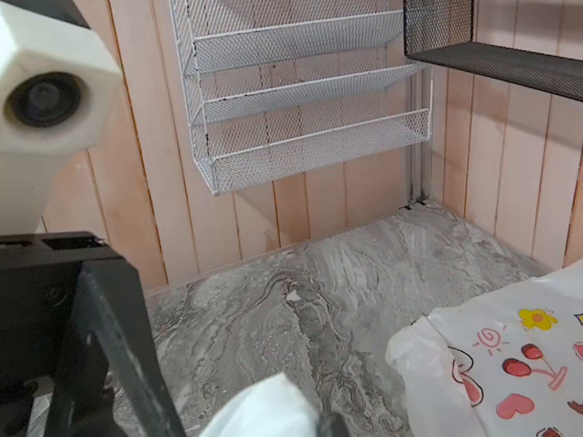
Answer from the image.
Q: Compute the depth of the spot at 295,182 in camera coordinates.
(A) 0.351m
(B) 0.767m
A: (B) 0.767m
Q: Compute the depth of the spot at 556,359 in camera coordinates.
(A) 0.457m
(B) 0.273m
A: (A) 0.457m
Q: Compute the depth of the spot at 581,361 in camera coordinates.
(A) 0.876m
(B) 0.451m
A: (B) 0.451m
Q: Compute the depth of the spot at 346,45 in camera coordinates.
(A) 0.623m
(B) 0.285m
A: (A) 0.623m
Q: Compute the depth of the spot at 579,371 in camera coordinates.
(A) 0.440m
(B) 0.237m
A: (A) 0.440m
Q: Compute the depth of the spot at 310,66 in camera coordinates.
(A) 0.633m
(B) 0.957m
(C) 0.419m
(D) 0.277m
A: (A) 0.633m
